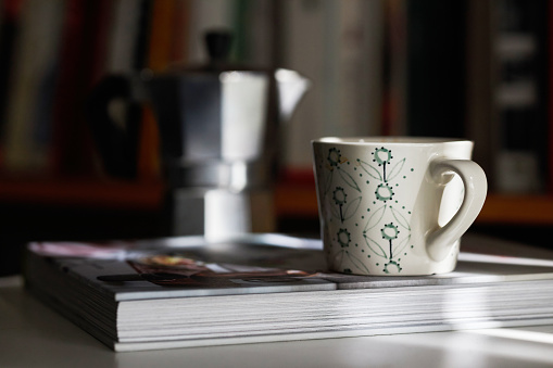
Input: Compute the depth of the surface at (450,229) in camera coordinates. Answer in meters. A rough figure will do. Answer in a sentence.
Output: Relative to the camera, the surface at (450,229) sits at a depth of 0.67 meters.
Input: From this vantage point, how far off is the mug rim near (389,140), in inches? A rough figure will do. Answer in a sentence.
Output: From the viewpoint of this photo, the mug rim near (389,140) is 31 inches away.
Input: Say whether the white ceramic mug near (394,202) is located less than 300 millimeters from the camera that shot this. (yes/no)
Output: No.
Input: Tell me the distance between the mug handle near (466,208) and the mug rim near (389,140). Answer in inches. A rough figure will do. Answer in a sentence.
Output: Measured in 3D, the distance from the mug handle near (466,208) to the mug rim near (389,140) is 5 inches.
